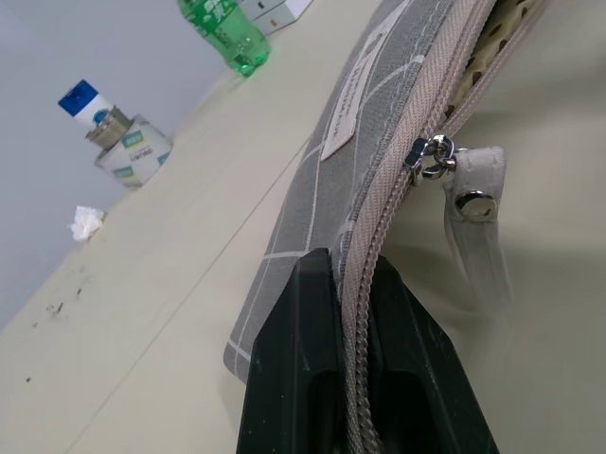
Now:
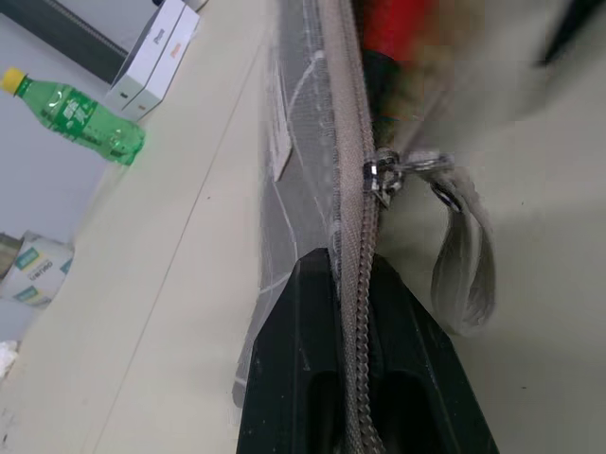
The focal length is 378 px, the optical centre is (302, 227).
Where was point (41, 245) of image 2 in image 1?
[147, 131]
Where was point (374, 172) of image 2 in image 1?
moved
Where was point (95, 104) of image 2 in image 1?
[234, 4]
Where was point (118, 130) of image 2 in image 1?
[248, 39]
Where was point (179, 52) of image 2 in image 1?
out of view
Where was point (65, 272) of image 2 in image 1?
[160, 164]
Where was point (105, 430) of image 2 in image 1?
[176, 313]
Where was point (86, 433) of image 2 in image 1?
[156, 310]
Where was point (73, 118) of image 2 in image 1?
[211, 13]
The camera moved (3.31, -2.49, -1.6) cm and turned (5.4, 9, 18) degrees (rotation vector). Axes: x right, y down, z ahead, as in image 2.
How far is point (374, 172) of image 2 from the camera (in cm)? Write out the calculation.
Match in image 1: it moved, so can't triangulate
Estimated depth ~ 7.0 cm
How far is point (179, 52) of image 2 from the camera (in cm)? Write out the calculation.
Match in image 1: out of view, so can't triangulate
Estimated depth ~ 53.7 cm
